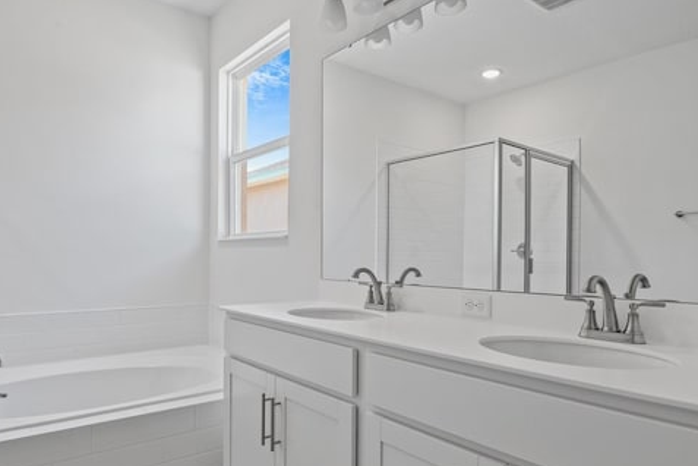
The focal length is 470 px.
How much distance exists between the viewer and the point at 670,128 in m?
1.23

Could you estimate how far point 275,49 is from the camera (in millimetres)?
2809

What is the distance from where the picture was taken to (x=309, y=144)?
93.8 inches

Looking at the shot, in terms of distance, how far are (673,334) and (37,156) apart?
117 inches

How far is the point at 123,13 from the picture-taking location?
2.92 metres

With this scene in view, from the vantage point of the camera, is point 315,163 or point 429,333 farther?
point 315,163

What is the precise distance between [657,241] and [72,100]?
2917 mm

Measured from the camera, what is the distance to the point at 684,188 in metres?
1.21

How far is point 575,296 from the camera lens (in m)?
1.37

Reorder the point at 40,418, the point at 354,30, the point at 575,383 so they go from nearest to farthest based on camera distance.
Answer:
the point at 575,383 → the point at 40,418 → the point at 354,30

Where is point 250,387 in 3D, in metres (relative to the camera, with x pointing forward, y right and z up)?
(1.70, -0.36, -0.57)

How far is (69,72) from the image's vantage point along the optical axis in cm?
271

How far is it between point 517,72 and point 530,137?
215 mm

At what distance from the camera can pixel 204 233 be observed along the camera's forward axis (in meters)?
3.23

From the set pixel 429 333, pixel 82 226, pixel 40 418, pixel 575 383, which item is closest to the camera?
pixel 575 383

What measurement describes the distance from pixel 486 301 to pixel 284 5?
6.25 ft

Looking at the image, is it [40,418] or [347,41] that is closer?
[40,418]

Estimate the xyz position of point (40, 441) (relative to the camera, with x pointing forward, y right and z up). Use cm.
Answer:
(163, -114, -77)

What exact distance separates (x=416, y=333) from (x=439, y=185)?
26.1 inches

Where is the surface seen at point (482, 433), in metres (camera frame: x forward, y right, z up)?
(0.98, 0.27, -0.41)

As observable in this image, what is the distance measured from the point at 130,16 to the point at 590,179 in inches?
112

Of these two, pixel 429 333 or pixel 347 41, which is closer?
pixel 429 333

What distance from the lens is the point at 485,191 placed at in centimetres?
163
